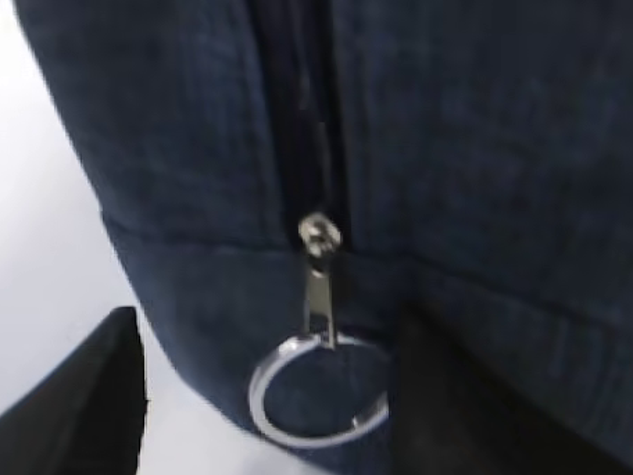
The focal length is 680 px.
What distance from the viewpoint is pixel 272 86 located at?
0.092 meters

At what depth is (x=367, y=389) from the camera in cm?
13.6

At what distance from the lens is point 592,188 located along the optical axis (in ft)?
0.283

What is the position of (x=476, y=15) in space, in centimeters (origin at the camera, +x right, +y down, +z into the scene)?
(1.7, -2.4, 7.5)

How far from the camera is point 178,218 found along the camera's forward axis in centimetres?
11.6

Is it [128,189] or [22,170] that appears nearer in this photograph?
[128,189]

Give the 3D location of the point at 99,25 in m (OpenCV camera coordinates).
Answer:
(-0.030, -0.029, 0.092)

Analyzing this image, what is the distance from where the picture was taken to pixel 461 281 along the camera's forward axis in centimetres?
10.5

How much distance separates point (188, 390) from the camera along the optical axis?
227 mm

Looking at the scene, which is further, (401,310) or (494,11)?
(401,310)

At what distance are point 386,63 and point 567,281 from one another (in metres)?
0.041

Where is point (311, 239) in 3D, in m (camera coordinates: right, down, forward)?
(-0.001, 0.000, 0.109)

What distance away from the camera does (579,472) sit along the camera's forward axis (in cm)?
7.4

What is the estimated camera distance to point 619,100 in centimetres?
7.7

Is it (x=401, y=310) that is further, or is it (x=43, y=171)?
(x=43, y=171)

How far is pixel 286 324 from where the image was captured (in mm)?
128

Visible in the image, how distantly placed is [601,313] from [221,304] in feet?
0.214

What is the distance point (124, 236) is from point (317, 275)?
0.038 meters

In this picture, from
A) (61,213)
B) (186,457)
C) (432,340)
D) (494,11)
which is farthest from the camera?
(61,213)

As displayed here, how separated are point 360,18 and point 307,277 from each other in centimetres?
4.9

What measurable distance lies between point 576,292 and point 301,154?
0.142 ft

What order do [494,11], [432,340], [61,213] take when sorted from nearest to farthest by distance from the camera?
1. [494,11]
2. [432,340]
3. [61,213]

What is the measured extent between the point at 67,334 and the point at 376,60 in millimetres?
210
